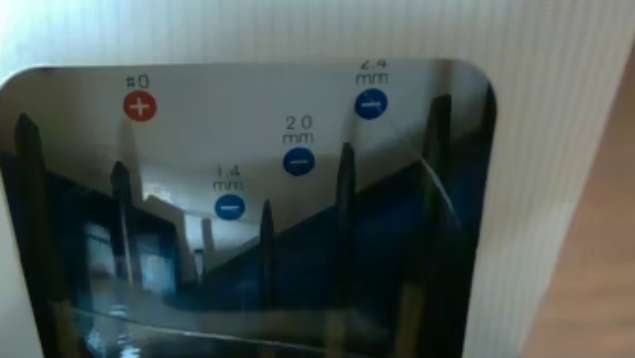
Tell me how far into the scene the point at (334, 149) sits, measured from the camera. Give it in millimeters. approx. 69mm
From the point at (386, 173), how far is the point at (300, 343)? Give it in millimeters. approx. 24mm
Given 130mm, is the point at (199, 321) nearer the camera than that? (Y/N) Y
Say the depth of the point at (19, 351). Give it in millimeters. approx. 69mm
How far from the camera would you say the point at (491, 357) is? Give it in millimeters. approx. 77mm
